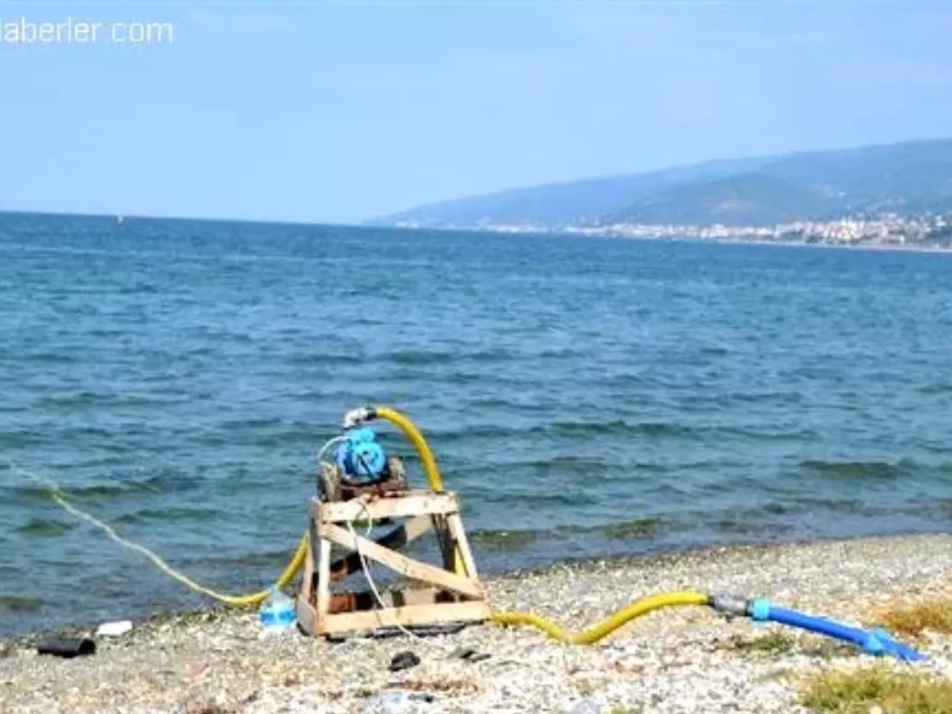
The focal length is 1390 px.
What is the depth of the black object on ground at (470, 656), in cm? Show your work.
Opposite edges: (448, 655), (491, 655)
Physical size ≈ 30.0 cm
Size in the image = 491 - 448 = 43 px
Depth = focal length × physical size / size in the image = 1390 × 30.0 / 43 = 969.8 cm
